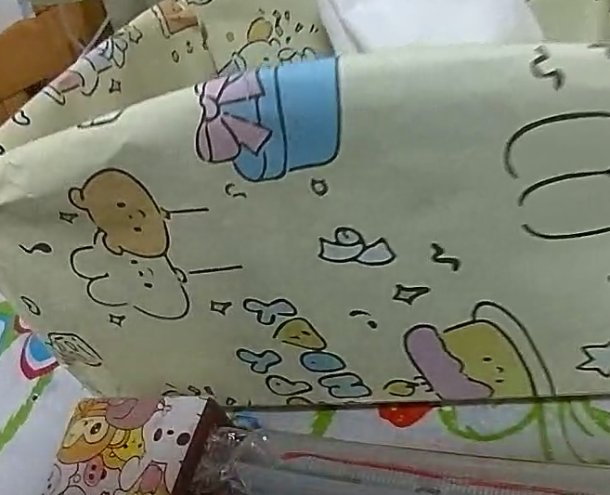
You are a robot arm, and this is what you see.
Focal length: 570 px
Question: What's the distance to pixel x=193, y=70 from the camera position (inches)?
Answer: 9.6 in.

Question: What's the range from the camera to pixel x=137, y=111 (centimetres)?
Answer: 10.5 cm.

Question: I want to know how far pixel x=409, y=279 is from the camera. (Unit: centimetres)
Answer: 11.5 cm.

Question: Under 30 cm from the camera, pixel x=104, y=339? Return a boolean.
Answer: True

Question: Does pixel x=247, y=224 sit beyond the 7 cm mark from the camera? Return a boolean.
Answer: True

